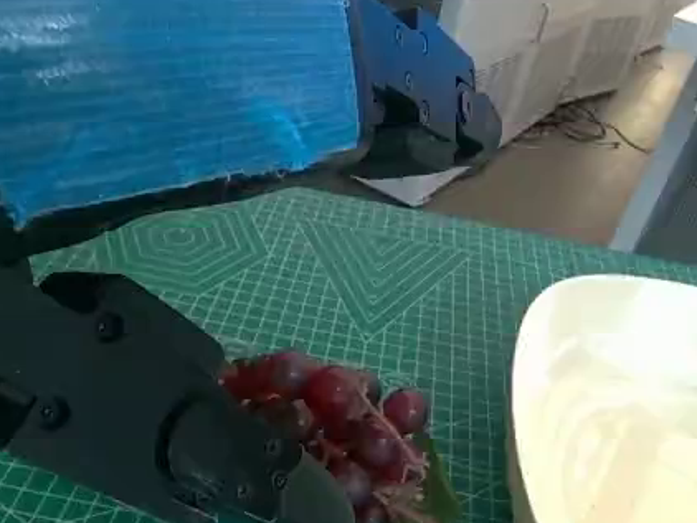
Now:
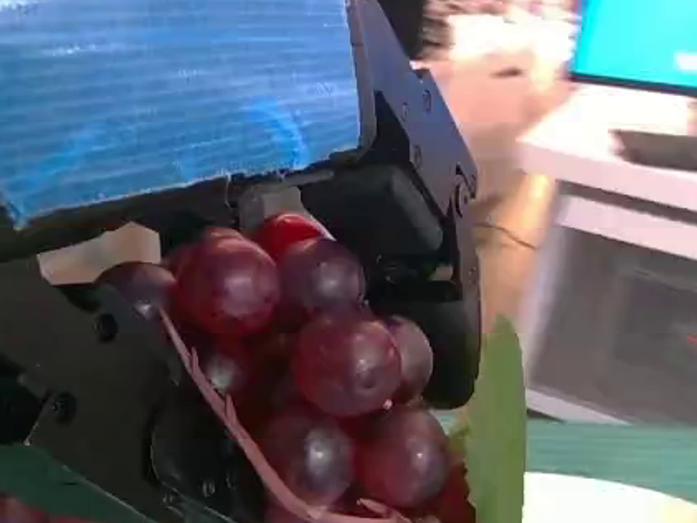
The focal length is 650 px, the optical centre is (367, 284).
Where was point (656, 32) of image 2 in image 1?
out of view
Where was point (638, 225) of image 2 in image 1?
out of view
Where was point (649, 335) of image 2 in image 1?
out of view
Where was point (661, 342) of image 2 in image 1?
out of view
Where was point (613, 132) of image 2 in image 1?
out of view
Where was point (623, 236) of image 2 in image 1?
out of view
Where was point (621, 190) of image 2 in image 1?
out of view
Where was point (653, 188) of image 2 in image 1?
out of view
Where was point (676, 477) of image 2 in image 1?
out of view
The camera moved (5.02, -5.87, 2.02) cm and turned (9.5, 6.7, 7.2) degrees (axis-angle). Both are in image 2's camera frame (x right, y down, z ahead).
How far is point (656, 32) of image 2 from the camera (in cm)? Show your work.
Match in image 1: out of view, so can't triangulate
Estimated depth ≈ 117.9 cm
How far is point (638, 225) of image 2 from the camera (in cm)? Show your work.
Match in image 1: out of view, so can't triangulate
Estimated depth ≈ 119.4 cm
